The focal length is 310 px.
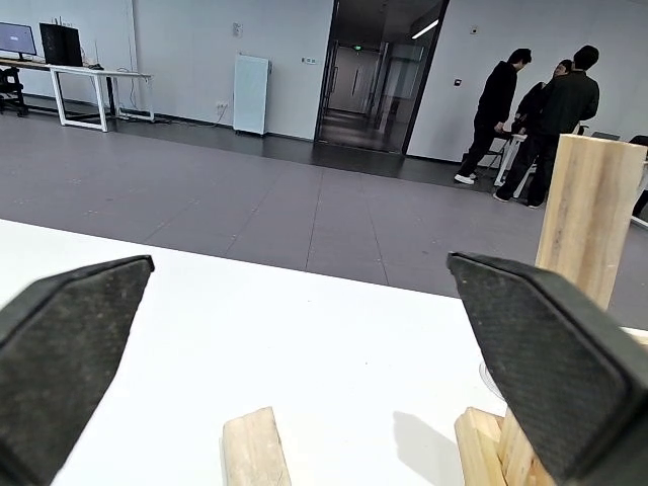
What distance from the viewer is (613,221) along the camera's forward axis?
5.80 inches

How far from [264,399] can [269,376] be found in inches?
0.98

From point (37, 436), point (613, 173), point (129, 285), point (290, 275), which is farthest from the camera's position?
point (290, 275)

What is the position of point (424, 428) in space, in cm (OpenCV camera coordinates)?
(8.8, 14.8, 26.1)

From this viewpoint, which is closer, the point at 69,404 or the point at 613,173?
the point at 69,404

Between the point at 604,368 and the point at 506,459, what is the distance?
0.213 metres

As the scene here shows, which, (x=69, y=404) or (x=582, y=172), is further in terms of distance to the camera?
(x=582, y=172)

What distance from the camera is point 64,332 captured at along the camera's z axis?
6.8 cm

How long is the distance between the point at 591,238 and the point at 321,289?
0.987ft

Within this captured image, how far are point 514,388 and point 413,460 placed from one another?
0.679ft

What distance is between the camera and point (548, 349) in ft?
0.209

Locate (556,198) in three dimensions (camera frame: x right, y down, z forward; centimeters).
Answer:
(12.5, -3.0, 16.3)

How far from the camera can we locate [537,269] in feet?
0.240

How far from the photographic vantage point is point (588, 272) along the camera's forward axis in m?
0.158

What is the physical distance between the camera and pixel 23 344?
0.058m

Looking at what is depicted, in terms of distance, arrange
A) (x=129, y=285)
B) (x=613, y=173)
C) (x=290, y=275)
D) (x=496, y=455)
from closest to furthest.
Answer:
(x=129, y=285) < (x=613, y=173) < (x=496, y=455) < (x=290, y=275)

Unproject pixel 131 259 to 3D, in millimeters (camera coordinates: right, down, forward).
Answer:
(-58, 1, 94)

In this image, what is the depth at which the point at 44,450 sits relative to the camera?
0.202ft

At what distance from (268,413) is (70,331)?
190 mm

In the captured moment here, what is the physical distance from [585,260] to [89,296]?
209 millimetres

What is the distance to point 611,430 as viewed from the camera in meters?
0.053

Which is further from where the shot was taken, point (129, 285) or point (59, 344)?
point (129, 285)

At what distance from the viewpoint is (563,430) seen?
6.1 centimetres
